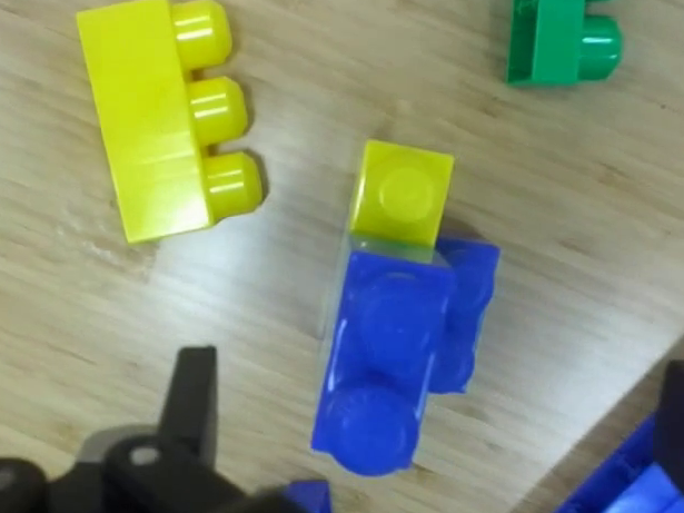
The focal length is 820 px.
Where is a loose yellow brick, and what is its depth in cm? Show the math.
Pixel: (142, 124)
Opposite edges: (100, 130), (245, 97)
Size in pixels = sqrt((245 - 100)^2 + (130 - 97)^2) = 149 px
Real size: about 6.1 cm
Depth = focal length * real size / size in pixels = 820 * 6.1 / 149 = 33.6 cm
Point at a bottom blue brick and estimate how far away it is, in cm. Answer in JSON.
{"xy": [472, 309], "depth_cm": 32.5}
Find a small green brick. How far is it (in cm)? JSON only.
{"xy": [554, 6], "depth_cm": 31.4}
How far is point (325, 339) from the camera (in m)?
0.38
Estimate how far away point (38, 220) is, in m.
0.37
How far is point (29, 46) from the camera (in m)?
0.36
